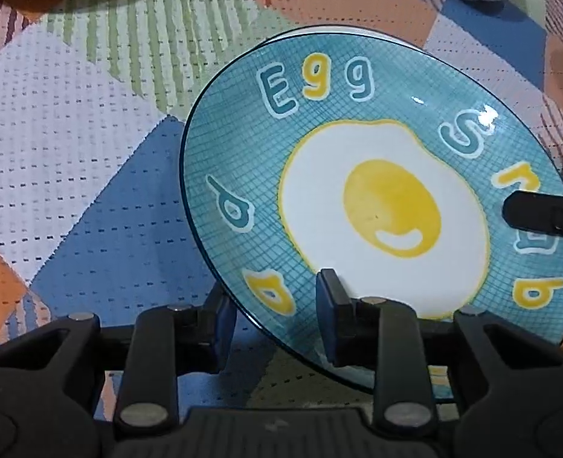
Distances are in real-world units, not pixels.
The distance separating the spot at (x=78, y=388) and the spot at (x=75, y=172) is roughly 175 millimetres.
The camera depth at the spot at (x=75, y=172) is 222 millimetres.
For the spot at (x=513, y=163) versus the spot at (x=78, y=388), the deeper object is the spot at (x=513, y=163).
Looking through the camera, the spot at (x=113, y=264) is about 212 millimetres away.
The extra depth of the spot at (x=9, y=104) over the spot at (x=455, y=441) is 167 millimetres.
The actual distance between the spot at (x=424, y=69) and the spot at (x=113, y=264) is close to 195 millimetres.
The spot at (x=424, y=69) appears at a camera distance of 230 millimetres.
